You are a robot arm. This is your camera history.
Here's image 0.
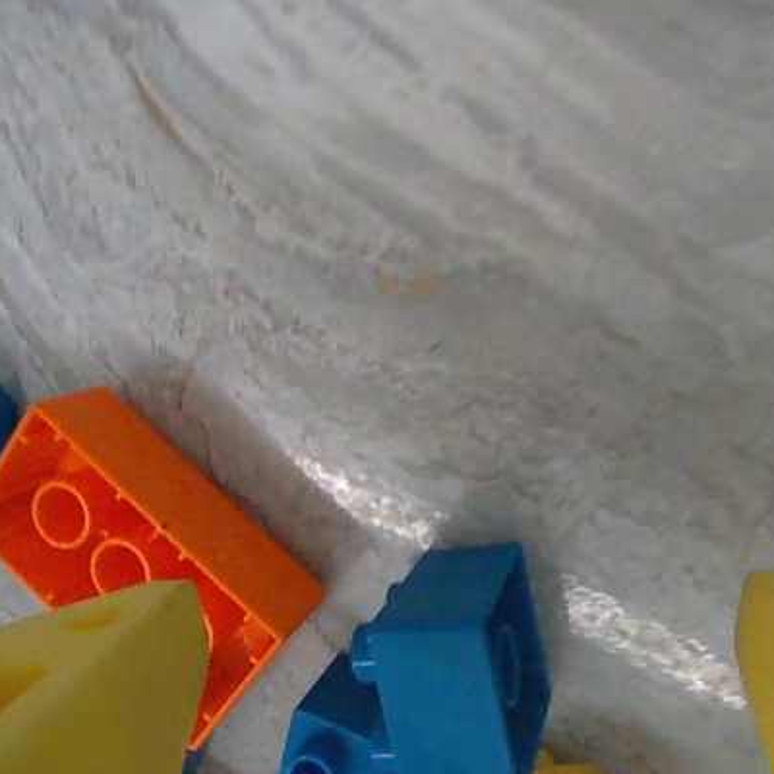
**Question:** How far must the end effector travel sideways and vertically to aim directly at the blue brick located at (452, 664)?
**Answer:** 0.3 cm to the left / 2.2 cm down

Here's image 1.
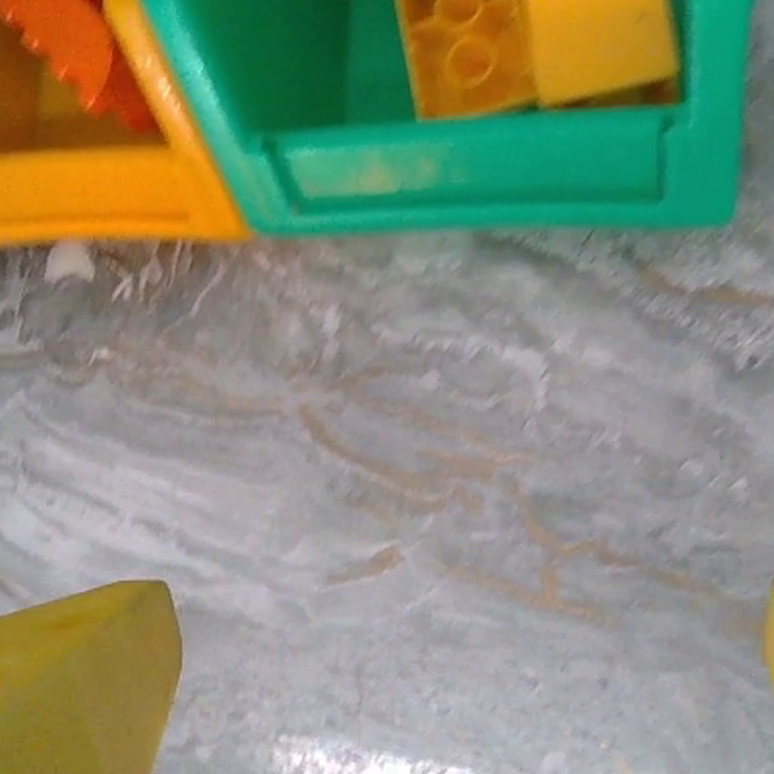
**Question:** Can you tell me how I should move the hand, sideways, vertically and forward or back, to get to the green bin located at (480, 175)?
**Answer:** 0.3 cm to the right / 3.0 cm up / 10.1 cm forward

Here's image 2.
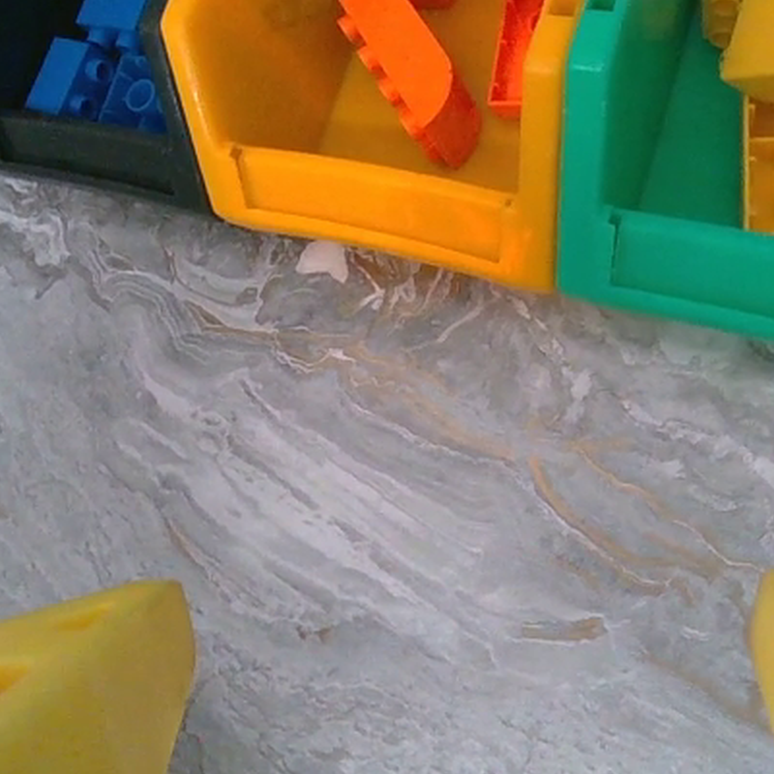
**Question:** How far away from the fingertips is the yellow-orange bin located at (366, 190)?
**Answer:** Around 15.2 cm

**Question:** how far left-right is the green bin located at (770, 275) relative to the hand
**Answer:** 7.3 cm to the right

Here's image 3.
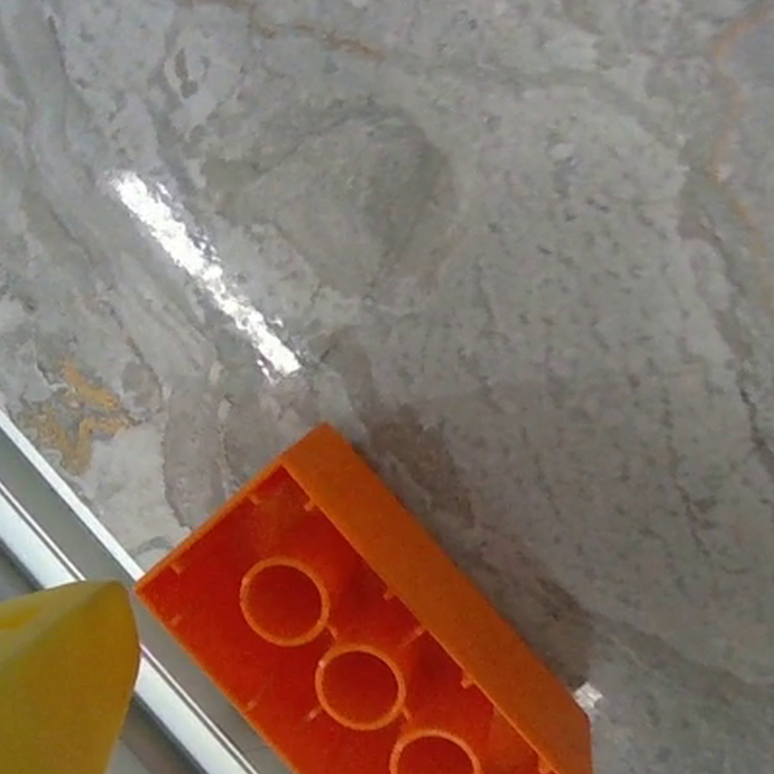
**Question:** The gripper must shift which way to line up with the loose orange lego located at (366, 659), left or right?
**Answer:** Left

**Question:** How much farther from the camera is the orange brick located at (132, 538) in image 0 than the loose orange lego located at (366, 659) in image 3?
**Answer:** 2.6 cm

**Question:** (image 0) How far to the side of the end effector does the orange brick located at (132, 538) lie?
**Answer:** 6.2 cm to the left

